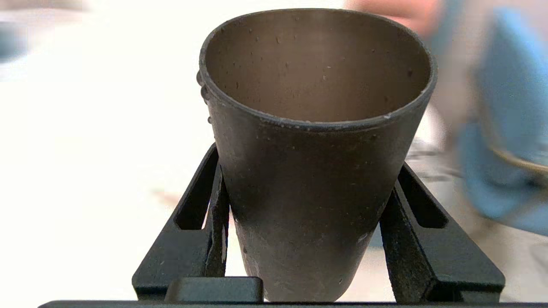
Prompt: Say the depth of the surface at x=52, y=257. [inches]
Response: 10.8 in

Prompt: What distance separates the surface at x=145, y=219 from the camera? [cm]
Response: 30.7 cm

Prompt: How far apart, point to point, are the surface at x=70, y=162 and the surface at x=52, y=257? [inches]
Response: 6.4 in

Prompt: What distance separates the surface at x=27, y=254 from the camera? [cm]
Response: 27.9 cm

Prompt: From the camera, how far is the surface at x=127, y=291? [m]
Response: 0.250 m

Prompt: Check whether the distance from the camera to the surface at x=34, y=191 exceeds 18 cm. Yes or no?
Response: Yes

